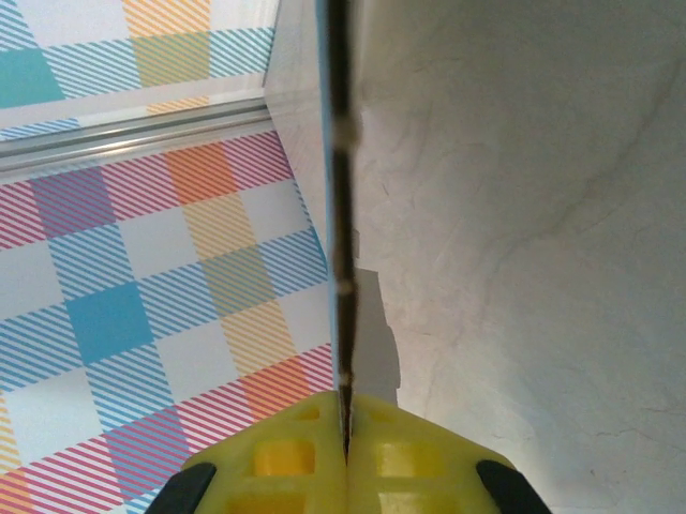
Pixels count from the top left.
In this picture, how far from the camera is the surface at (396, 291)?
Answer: approximately 43.2 centimeters
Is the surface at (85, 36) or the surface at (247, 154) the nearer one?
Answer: the surface at (85, 36)
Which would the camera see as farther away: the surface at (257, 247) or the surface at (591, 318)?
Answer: the surface at (257, 247)
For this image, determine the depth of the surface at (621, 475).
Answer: approximately 24.4 centimeters
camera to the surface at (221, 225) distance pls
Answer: approximately 62.3 centimeters
